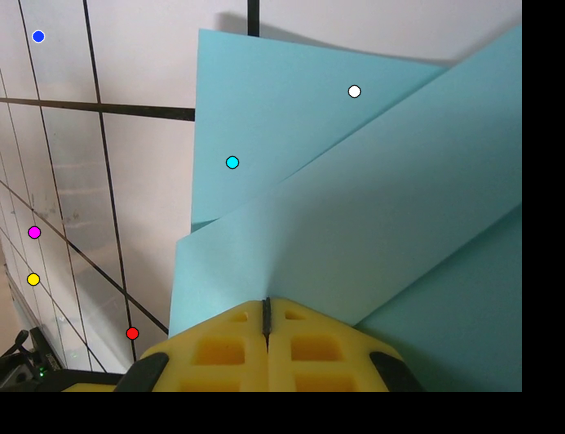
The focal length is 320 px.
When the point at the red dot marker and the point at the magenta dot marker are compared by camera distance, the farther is the point at the magenta dot marker.
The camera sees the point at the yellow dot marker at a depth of 40cm.
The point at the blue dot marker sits 18cm from the camera.
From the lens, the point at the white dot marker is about 6cm away.
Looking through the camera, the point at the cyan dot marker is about 9cm away.
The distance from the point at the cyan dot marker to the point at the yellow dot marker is 43cm.
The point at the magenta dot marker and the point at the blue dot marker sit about 22cm from each other.
